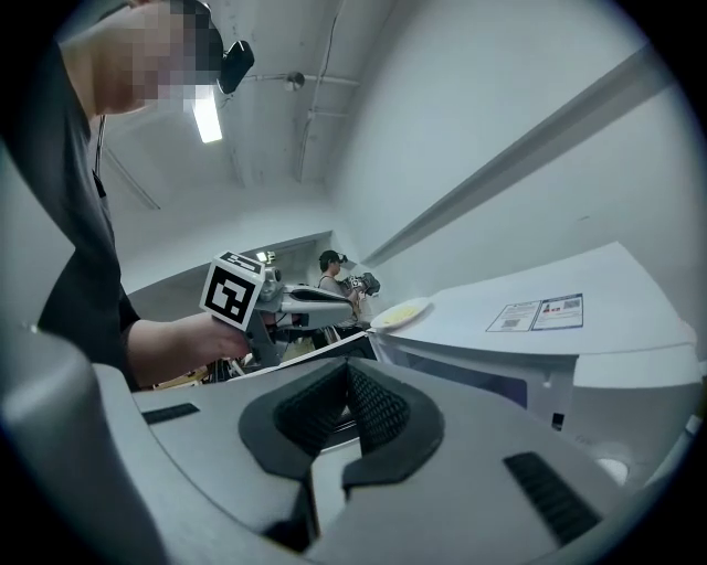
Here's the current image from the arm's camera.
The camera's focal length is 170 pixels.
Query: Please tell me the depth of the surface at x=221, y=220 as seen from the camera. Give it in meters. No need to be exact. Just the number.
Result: 1.98
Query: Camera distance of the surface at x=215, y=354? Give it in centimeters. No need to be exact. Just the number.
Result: 18
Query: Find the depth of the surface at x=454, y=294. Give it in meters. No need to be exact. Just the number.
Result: 0.35
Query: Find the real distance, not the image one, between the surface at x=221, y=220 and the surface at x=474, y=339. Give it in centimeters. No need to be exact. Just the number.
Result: 287
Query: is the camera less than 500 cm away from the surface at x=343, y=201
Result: Yes
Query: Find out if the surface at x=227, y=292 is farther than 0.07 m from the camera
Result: Yes
